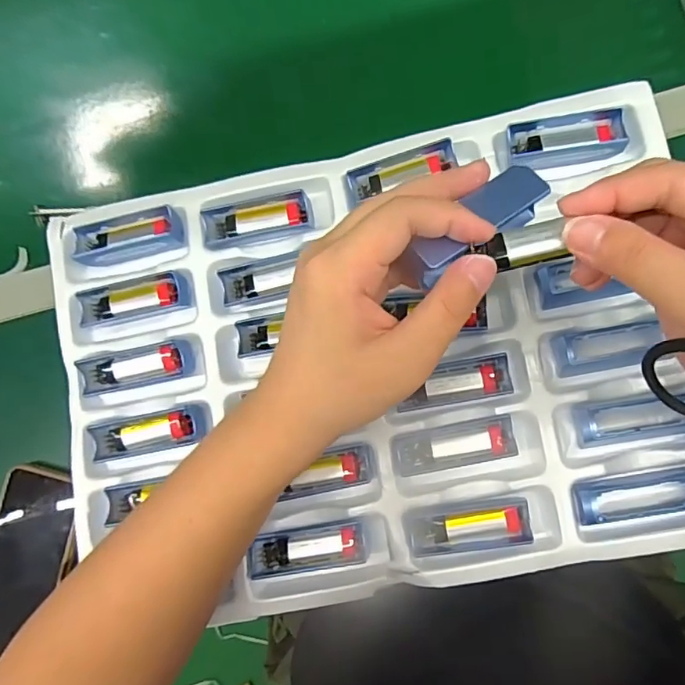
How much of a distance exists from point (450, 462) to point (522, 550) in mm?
73

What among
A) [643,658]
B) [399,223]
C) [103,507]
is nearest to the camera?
[399,223]

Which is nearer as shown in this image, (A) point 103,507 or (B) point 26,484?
(A) point 103,507

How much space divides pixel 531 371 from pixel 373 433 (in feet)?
0.379

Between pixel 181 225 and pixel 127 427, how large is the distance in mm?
155

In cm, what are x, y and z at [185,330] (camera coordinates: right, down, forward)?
(-11.1, -0.8, 39.6)

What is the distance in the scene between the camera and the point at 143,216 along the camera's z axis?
0.422m

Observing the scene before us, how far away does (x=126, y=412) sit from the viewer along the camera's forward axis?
401mm

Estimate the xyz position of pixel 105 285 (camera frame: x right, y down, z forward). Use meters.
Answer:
(-0.177, -0.043, 0.422)

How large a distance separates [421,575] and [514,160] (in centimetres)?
29.4

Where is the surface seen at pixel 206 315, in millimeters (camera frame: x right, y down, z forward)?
(-97, -19, 394)

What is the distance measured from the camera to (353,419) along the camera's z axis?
0.801ft

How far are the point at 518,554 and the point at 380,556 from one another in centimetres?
9.4

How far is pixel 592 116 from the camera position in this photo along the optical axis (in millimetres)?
345

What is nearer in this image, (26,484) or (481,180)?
(481,180)

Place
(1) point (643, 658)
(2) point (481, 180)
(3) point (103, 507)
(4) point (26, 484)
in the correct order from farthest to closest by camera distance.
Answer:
1. (4) point (26, 484)
2. (3) point (103, 507)
3. (1) point (643, 658)
4. (2) point (481, 180)

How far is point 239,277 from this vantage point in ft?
1.282

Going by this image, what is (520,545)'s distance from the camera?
323mm

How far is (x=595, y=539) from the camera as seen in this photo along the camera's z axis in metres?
0.318

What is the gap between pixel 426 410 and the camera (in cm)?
34.6

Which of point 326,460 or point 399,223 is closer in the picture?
point 399,223

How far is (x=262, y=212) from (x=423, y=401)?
18.4cm

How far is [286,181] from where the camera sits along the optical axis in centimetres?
39.6
